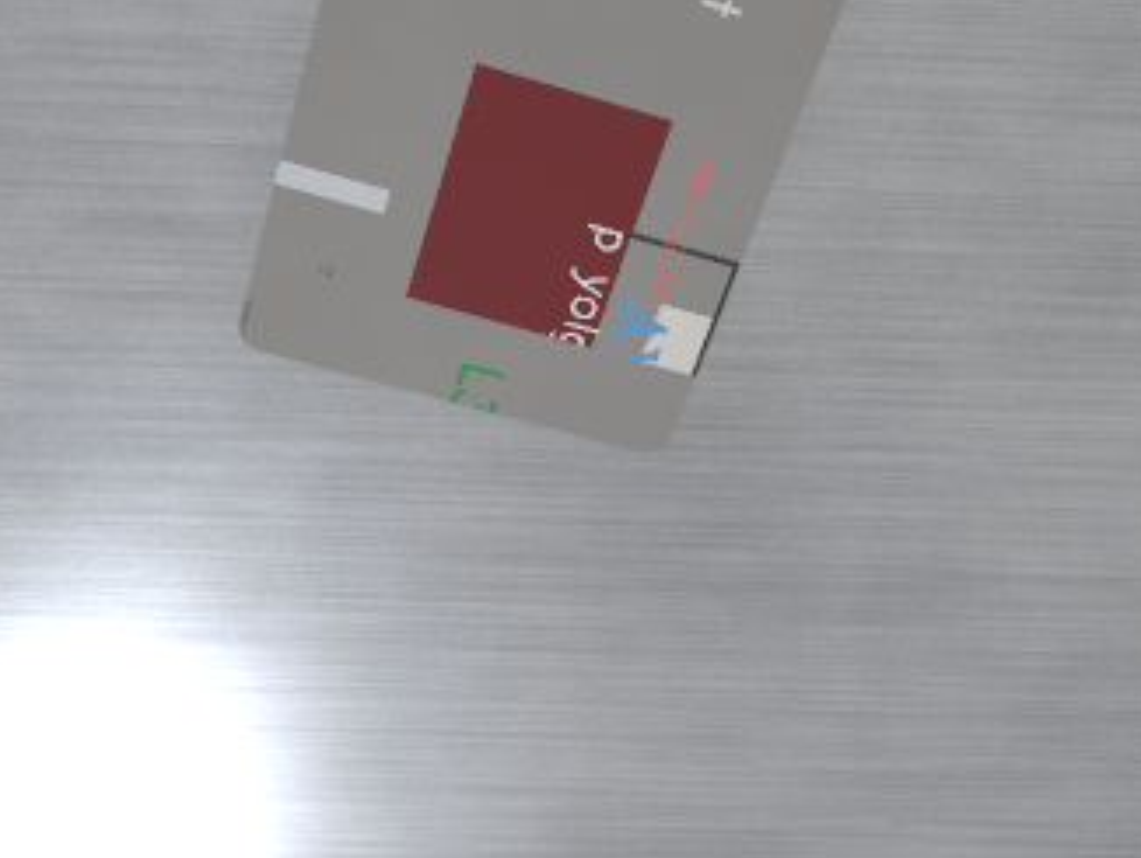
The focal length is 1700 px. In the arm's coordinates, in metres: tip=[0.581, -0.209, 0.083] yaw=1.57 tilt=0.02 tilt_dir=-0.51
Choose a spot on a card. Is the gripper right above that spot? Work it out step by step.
Card: at (561, 43)
Going straight down, the gripper lands at: (624, 36)
Gap right in the picture ≈ -0.007 m
Gap up in the picture ≈ -0.001 m
Picture right, in the arm's axes = (cos(yaw), sin(yaw)) = (cos(1.57), sin(1.57)) = (0.001, 1.000)
Picture up, in the arm's axes = (-sin(yaw), cos(yaw)) = (-1.000, 0.001)
Move = gap right · picture right + gap up · picture up = -0.007 · (0.001, 1.000) + (-0.001) · (-1.000, 0.001) = (0.001, -0.007) m
Target = tip + move = (0.581, -0.209) + (0.001, -0.007) = (0.582, -0.216) m
Distance to move = √(0.001² + (-0.007)²) = 0.007 m
Lined up (within 0.02 m)? 0.007 < 0.02, so yes
